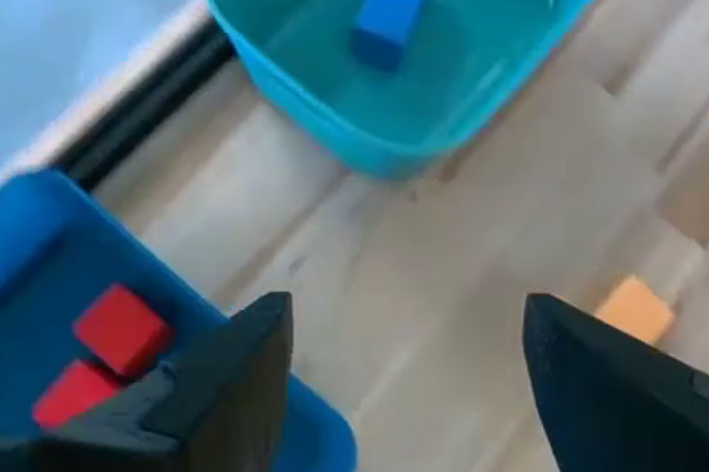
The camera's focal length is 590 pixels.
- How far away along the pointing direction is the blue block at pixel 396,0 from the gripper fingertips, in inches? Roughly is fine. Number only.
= 9
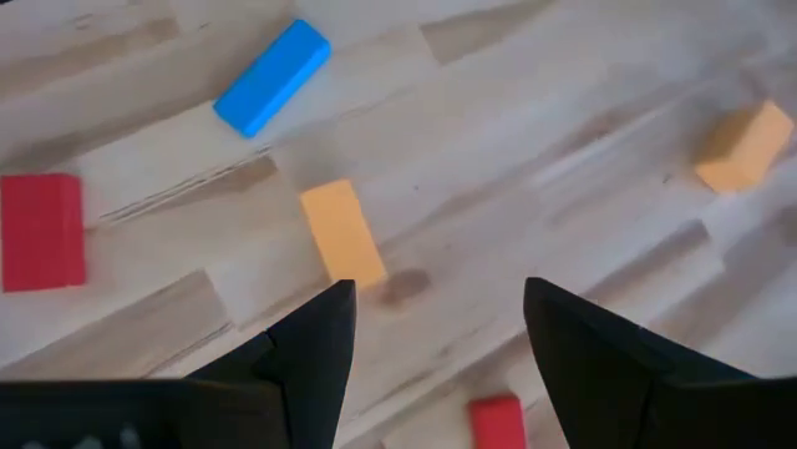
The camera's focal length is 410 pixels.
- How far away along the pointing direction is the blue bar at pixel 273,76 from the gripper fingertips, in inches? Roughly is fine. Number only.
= 6
